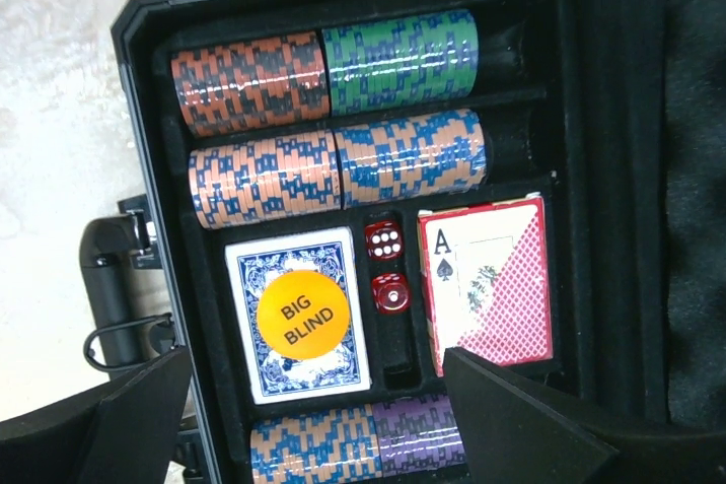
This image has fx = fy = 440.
Q1. Judging by the image, how wide do you think the yellow disc near <302, 308> is?
A1. 4.9 centimetres.

Q2. Report the depth value at the black case near <565, 98>.
A2. 20.7 centimetres.

